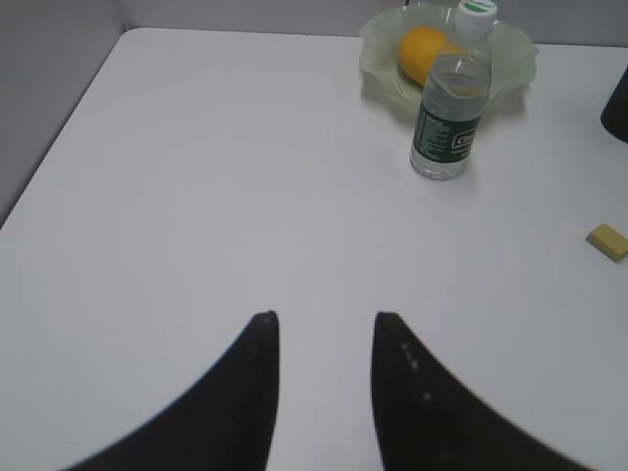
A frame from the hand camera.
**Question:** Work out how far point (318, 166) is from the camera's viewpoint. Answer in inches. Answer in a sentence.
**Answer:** Relative to the camera, point (318, 166) sits at a depth of 20.2 inches.

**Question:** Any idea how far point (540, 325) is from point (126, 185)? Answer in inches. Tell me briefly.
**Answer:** Point (540, 325) and point (126, 185) sit about 15.9 inches from each other.

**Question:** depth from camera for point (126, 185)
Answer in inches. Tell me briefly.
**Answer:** The range from the camera to point (126, 185) is 19.3 inches.

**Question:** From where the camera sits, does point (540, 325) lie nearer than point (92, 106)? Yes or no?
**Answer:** yes

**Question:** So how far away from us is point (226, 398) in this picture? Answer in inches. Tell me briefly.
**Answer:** The camera's distance to point (226, 398) comes out to 3.1 inches.

